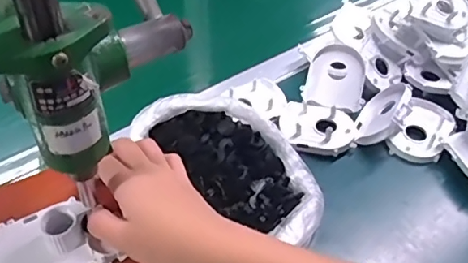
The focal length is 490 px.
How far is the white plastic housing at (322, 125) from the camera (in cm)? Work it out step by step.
Opposite edges: (278, 123), (355, 135)
True size ≈ 8.9 cm
Size in pixels = √((355 - 278)² + (135 - 123)²) = 78 px
Depth = focal length · true size / size in pixels = 490 · 8.9 / 78 = 55.9 cm
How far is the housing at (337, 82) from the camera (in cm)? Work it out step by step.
Opposite edges: (337, 43), (338, 109)
True size ≈ 8.0 cm
Size in pixels = √((338 - 337)² + (109 - 43)²) = 66 px
Depth = focal length · true size / size in pixels = 490 · 8.0 / 66 = 59.4 cm
